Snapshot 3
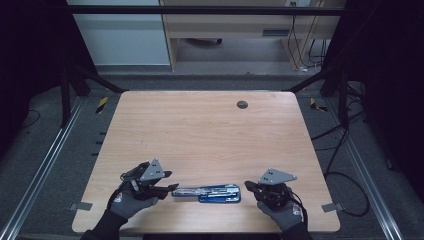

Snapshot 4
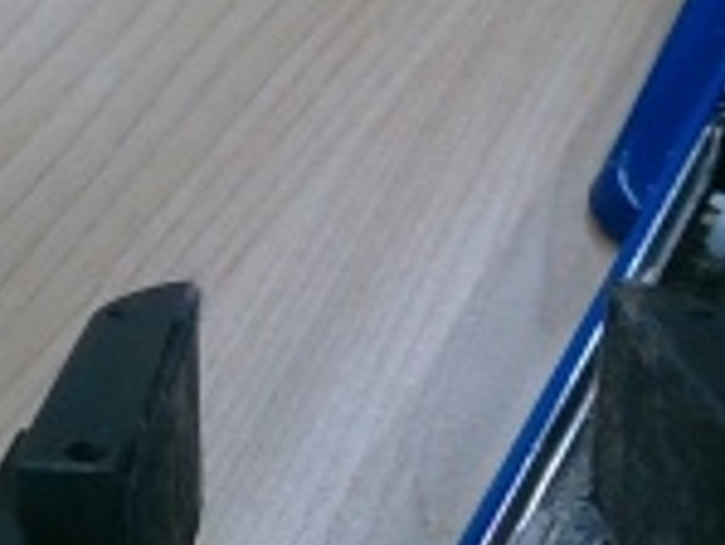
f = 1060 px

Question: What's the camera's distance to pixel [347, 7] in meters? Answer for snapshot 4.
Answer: 0.229 m

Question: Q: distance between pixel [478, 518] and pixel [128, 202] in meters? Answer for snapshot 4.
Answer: 0.102 m

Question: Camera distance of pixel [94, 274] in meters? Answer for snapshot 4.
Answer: 0.196 m

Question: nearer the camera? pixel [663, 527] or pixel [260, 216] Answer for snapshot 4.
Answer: pixel [663, 527]

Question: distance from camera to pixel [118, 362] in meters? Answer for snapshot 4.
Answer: 0.087 m

